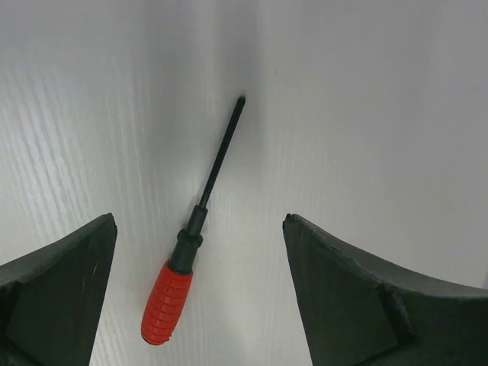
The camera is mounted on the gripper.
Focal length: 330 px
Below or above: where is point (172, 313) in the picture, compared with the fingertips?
Below.
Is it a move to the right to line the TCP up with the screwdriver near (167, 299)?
No.
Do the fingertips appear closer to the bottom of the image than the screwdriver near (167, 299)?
No.
